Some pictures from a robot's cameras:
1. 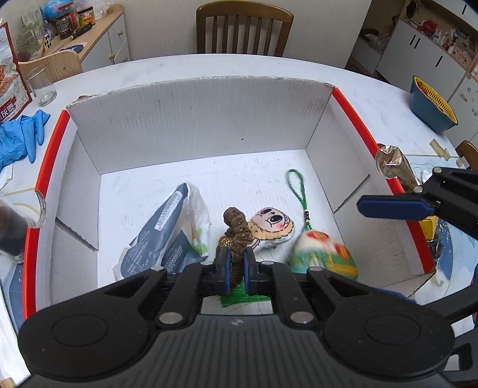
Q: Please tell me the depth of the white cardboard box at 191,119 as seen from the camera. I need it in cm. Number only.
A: 21.5
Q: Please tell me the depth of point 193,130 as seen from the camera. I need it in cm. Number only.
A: 22.8
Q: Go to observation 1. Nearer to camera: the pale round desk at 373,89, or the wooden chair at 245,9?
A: pale round desk
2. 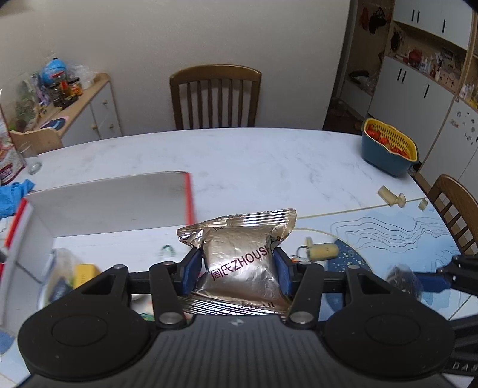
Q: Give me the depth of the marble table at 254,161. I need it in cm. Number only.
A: 47.5
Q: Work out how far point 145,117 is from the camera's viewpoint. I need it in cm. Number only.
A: 112.3
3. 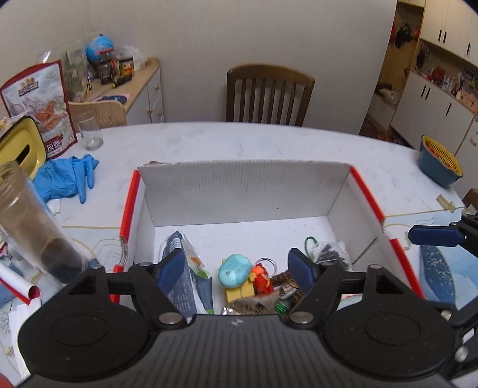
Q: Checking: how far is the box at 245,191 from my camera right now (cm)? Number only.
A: 28.9
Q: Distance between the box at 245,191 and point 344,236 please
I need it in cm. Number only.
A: 16.1
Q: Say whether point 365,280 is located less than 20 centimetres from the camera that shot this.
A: Yes
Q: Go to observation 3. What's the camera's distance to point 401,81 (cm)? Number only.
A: 201.4
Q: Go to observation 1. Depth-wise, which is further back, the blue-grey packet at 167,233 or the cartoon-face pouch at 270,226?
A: cartoon-face pouch
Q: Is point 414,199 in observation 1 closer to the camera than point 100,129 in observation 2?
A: Yes
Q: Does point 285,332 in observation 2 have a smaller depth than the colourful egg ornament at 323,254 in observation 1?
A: Yes
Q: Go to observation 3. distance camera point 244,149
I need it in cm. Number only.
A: 46.4
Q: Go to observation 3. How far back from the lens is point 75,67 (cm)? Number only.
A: 52.8
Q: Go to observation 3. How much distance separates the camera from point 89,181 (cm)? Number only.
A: 35.2
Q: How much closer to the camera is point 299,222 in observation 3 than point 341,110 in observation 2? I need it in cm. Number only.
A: 222.6
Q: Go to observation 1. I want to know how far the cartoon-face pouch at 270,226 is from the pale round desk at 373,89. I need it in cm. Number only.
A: 52.0
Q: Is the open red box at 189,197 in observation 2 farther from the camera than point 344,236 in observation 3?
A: No
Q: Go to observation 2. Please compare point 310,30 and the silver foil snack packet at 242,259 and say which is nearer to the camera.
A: silver foil snack packet at 242,259
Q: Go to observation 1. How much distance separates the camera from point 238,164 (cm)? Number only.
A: 27.0
